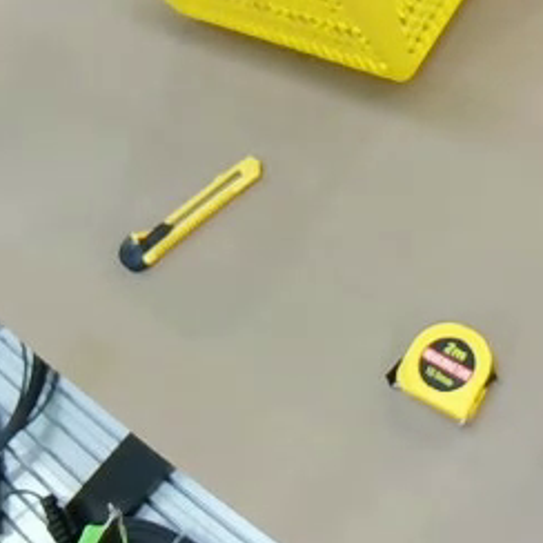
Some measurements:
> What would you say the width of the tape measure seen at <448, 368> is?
58 mm
